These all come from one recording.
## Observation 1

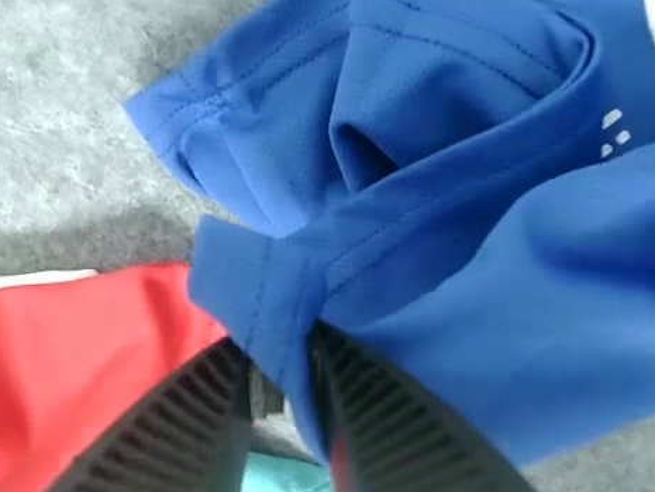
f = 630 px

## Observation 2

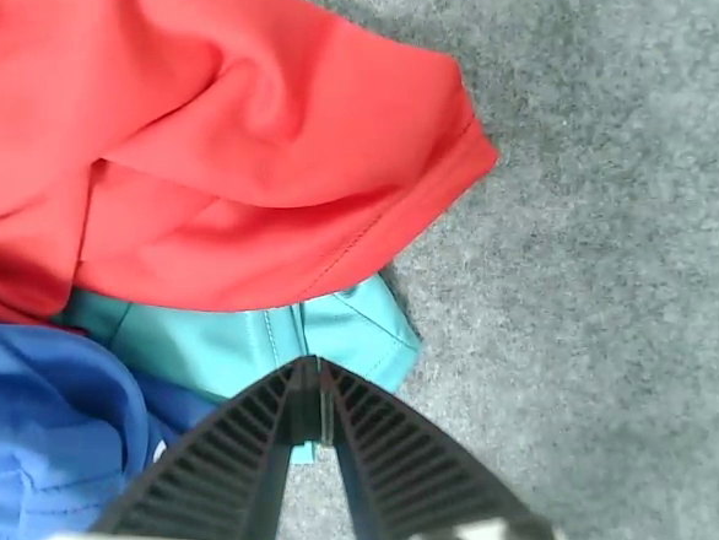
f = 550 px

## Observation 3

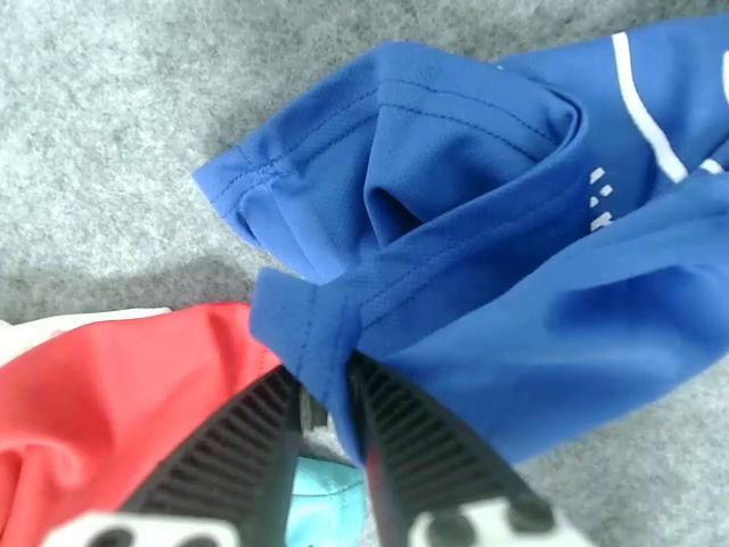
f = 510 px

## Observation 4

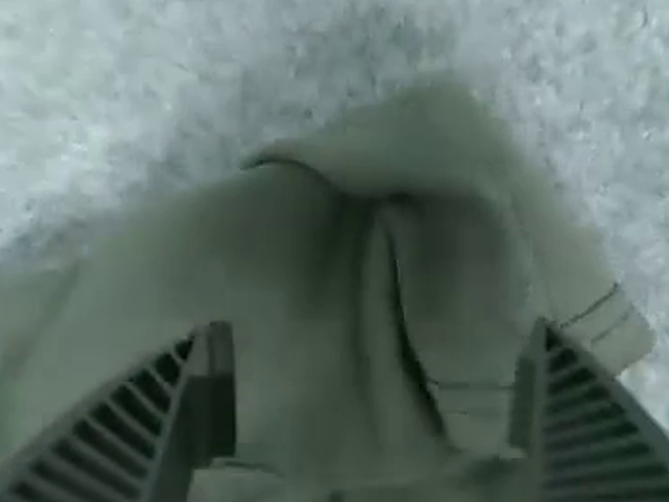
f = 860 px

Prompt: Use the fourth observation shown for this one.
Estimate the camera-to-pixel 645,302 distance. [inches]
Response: The camera is 10.1 inches from pixel 645,302.

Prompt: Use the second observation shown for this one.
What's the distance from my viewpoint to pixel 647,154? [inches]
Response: The depth is 8.1 inches.

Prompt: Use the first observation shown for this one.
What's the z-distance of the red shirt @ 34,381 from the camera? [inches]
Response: 7.3 inches from the camera.

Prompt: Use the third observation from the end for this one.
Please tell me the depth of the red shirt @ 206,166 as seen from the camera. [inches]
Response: Depth: 5.9 inches.

